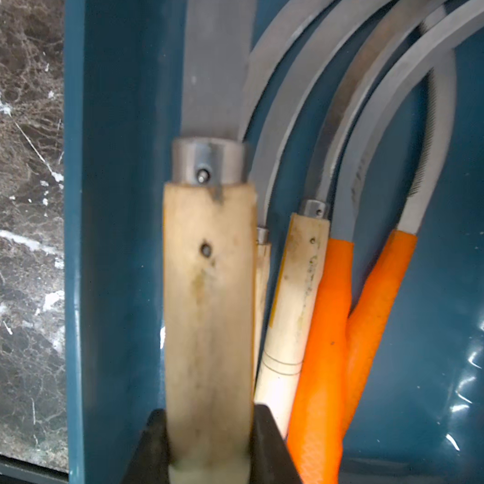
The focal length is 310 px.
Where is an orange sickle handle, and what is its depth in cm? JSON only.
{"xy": [366, 323], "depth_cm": 17.9}
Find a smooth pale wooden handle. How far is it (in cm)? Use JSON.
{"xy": [308, 229], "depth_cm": 16.5}
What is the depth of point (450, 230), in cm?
18.6
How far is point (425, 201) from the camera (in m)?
0.174
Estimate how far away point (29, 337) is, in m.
0.210
